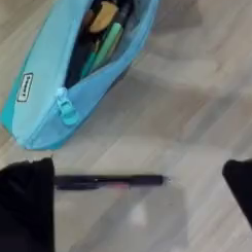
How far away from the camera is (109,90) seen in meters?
0.453

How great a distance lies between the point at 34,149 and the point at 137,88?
14.7 centimetres

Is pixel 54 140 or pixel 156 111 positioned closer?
pixel 54 140

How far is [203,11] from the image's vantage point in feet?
1.623

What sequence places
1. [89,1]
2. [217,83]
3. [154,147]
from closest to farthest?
1. [89,1]
2. [154,147]
3. [217,83]

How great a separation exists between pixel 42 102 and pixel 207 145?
208 mm

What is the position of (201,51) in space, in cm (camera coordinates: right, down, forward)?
(8.8, -8.9, 48.4)

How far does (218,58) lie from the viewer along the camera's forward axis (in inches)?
19.13

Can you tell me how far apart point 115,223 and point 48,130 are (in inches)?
5.35

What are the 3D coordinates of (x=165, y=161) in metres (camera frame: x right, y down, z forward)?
(0.044, 0.041, 0.448)

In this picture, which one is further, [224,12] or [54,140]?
[224,12]

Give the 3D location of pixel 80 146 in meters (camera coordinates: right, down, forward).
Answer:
(-0.052, 0.024, 0.433)

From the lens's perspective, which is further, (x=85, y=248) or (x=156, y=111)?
(x=156, y=111)

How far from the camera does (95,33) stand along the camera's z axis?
433 mm

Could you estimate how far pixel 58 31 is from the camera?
38.6 centimetres

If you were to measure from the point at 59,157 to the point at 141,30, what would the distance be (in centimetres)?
16.5

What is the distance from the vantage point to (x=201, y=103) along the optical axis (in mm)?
470

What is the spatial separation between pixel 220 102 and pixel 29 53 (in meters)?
0.233

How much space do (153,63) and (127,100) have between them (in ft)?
0.187

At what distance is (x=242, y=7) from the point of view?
0.505 metres

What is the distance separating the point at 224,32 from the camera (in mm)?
494

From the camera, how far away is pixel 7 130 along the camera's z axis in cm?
39.7

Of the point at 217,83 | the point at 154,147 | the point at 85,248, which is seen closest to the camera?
the point at 85,248
